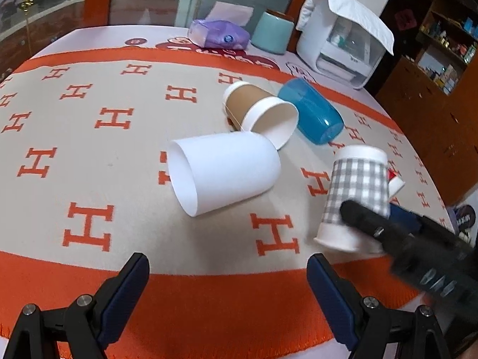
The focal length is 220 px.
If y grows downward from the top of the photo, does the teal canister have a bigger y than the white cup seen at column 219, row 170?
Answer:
no
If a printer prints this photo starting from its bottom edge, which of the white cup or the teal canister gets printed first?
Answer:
the white cup
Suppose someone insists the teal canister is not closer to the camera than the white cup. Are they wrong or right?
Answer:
right
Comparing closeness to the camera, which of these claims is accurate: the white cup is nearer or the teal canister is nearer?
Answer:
the white cup is nearer
